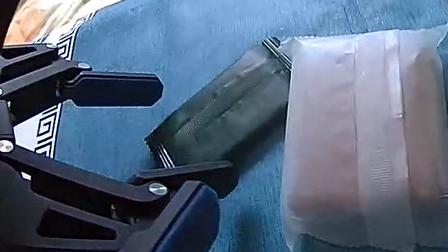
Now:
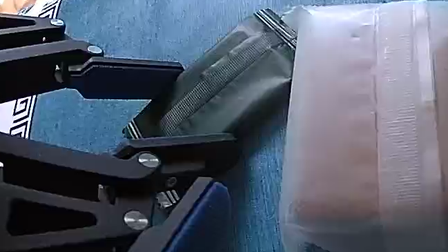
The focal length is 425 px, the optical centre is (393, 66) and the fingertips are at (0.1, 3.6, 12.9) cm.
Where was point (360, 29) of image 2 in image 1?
[343, 56]
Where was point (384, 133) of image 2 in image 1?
[363, 141]
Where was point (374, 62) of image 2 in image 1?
[354, 83]
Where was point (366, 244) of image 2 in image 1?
[351, 232]
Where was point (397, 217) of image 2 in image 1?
[374, 209]
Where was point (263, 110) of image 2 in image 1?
[269, 122]
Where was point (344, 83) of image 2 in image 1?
[330, 101]
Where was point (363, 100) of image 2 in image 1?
[345, 114]
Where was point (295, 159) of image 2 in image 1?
[292, 163]
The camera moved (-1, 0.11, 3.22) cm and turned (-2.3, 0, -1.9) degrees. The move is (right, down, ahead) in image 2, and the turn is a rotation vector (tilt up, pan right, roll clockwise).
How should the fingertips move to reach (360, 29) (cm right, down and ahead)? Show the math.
In image 1: (343, 56)
Lens distortion: too large to triangulate
Depth by eye: about 15.2 cm
Right of the camera = (x - centre x) * depth / focal length = (360 - 393) * 15.2 / 425 = -1.2 cm
Down from the camera = (y - centre y) * depth / focal length = (29 - 66) * 15.2 / 425 = -1.3 cm
Offset = (right, down, depth) - fingertips = (-1.2, -1.3, 15.2) - (0.1, 3.6, 12.9) = (-1.3, -4.9, 2.3) cm
Would closing now pinch that exact spot? no
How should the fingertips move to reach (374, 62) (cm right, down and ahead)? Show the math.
In image 1: (354, 83)
Lens distortion: small
Corrected for the turn = (354, 83) rotated by (2.3, 0, 1.9) degrees = (354, 65)
Shift in x = 354 - 374 = -20 px
Pixels from centre = 354 - 393 = -39 px
Depth = (focal length * move right - pixels from centre * move ahead) / shift = (425 * (-1) - (-39) * 3.22) / (-20) = (-425 - (-125.58)) / (-20) = -299.42 / (-20) = 15.0 cm
Right of the camera = (x - centre x) * depth / focal length = (374 - 393) * 15.0 / 425 = -0.7 cm
Down from the camera = (y - centre y) * depth / focal length = (62 - 66) * 15.0 / 425 = -0.1 cm
Offset = (right, down, depth) - fingertips = (-0.7, -0.1, 15.0) - (0.1, 3.6, 12.9) = (-0.8, -3.7, 2.1) cm
Would closing now pinch that exact spot? no
